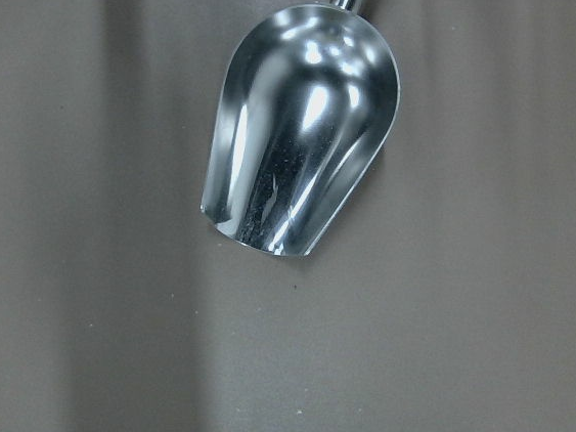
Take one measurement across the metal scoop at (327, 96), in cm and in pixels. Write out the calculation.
True size ≈ 9.7 cm
Edges: (228, 68), (394, 116)
Size in the image = sqrt((394 - 228)^2 + (116 - 68)^2) = 173 px
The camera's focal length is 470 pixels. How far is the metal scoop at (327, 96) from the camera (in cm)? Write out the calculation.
Depth = focal length * true size / size in the image = 470 * 9.7 / 173 = 26.4 cm
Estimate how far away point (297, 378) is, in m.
0.301
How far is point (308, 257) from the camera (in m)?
0.302
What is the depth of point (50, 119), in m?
0.299
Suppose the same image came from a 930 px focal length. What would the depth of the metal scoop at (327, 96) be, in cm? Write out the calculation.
Depth = focal length * true size / size in the image = 930 * 9.7 / 173 = 52.1 cm
